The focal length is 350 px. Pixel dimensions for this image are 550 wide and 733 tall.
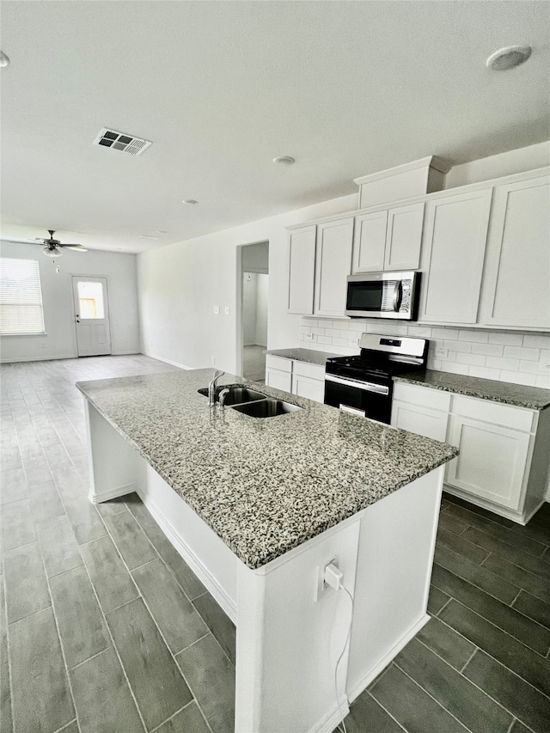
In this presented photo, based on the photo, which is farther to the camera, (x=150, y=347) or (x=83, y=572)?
(x=150, y=347)

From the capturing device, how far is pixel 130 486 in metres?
2.68

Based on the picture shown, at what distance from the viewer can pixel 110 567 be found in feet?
6.35

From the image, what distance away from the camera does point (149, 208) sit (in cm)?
445

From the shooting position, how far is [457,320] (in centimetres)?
267

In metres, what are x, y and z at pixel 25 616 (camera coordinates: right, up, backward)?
(-1.17, -1.17, -1.62)

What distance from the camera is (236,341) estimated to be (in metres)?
5.64

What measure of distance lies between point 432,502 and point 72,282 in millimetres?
9008

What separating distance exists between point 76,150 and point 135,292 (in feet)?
21.9

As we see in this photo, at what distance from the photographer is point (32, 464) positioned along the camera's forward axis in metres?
3.10

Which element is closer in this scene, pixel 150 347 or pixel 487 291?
pixel 487 291

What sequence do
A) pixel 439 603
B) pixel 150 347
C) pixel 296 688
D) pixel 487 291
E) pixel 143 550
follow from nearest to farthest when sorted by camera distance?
pixel 296 688, pixel 439 603, pixel 143 550, pixel 487 291, pixel 150 347

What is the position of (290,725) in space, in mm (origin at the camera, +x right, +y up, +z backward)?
(49, -1097, -1056)

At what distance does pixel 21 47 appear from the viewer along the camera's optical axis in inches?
64.2

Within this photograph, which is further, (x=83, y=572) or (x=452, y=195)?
(x=452, y=195)

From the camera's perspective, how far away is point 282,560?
2.94 ft

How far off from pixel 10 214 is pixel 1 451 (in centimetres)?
358

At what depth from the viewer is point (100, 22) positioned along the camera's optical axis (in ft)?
4.88

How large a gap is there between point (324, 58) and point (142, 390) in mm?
2028

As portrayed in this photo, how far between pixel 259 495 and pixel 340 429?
69cm

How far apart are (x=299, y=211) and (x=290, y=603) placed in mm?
4288

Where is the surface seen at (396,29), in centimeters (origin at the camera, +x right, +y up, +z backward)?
(53, 146, -150)

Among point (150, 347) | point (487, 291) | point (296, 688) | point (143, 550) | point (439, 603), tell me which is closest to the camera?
point (296, 688)
